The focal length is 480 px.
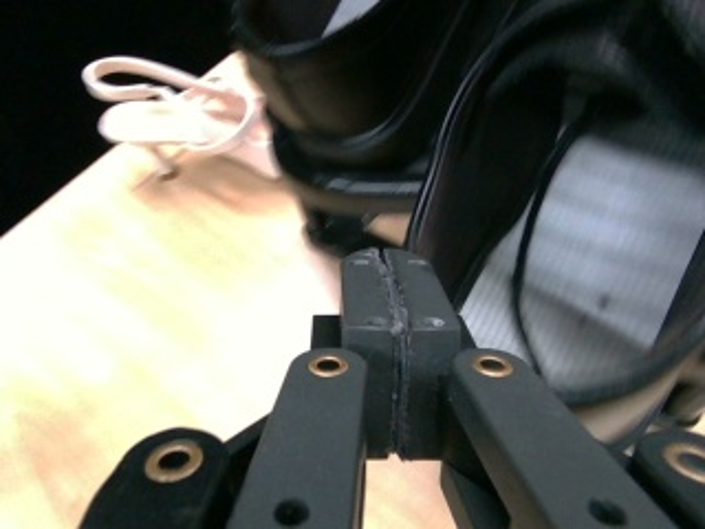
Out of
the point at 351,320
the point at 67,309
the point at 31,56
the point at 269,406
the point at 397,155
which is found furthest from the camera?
the point at 31,56

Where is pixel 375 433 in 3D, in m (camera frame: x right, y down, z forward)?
(0.004, 0.030, 0.084)

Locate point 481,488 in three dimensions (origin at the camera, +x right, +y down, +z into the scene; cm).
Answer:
(1.9, 3.3, 7.1)

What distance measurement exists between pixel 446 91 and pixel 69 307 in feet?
1.074

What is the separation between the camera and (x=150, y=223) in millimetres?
411

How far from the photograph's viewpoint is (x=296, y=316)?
0.336 m

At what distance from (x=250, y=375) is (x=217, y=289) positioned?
0.077m

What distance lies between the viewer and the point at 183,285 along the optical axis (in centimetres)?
36.8

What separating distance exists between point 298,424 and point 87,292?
382 millimetres

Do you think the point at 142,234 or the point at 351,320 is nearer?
the point at 351,320

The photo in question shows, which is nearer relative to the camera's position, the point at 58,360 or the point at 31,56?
the point at 58,360

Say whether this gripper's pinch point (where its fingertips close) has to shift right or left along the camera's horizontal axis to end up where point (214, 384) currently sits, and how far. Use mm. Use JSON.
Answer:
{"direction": "left", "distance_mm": 99}

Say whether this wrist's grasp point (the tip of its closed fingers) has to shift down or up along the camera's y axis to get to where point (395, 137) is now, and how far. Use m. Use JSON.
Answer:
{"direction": "up", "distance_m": 0.067}

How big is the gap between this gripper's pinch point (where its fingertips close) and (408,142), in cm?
14.1

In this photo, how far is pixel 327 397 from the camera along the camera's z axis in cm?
6.6

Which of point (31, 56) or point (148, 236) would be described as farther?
point (31, 56)

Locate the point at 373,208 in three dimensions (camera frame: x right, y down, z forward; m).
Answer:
(0.011, -0.029, 0.246)

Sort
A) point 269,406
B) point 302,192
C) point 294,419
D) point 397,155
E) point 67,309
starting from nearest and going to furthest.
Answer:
point 294,419 → point 397,155 → point 302,192 → point 269,406 → point 67,309

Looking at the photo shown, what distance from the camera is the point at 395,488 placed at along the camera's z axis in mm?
265

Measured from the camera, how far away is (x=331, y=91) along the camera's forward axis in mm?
194

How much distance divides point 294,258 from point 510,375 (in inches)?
11.80

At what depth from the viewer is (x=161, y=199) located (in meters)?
0.424

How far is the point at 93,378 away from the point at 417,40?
306 mm

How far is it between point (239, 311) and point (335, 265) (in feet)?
0.256

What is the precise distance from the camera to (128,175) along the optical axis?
0.451 metres

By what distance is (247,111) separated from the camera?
1.306 feet

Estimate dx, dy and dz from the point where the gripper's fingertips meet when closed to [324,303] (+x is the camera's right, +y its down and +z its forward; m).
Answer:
(-0.026, 0.021, 0.225)
